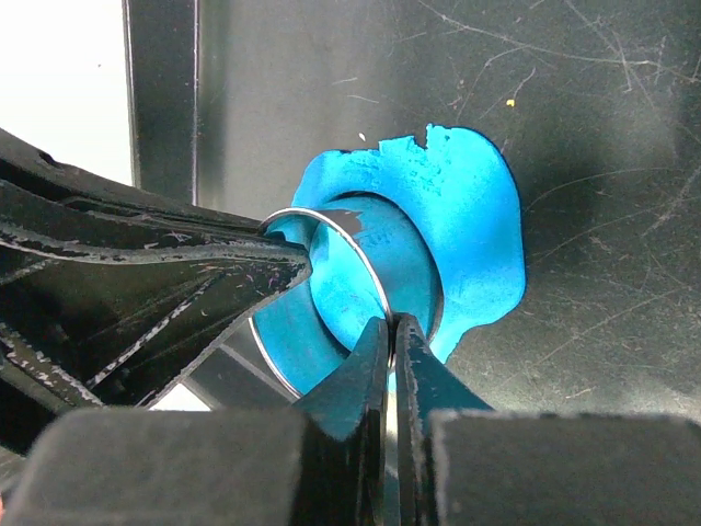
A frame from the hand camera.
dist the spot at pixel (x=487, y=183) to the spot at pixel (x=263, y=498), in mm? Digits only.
128

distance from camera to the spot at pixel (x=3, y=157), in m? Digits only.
0.107

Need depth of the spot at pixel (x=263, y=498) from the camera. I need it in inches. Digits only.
1.2

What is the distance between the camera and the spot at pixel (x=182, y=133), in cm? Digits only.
23.4

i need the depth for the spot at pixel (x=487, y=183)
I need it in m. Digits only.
0.142

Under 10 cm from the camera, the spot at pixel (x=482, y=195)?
No

